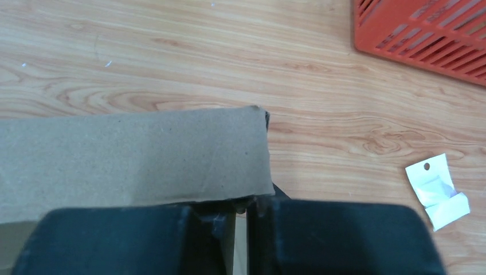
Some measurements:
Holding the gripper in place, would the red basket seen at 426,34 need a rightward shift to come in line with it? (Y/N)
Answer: N
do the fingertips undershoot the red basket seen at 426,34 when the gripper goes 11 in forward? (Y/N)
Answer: N
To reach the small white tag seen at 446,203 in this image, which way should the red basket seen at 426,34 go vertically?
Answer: down
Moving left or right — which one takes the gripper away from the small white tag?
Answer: left
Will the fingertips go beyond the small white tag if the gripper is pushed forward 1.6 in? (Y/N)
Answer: Y
